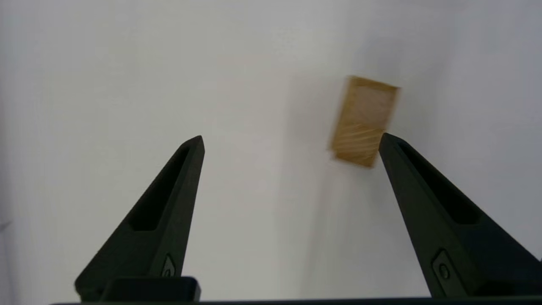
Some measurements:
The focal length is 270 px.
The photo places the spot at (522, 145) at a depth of 21.0 centimetres.
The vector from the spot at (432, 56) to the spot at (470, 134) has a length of 6.8 centimetres.
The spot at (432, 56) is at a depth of 20.9 centimetres.
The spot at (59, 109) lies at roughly 29.2 centimetres from the camera.
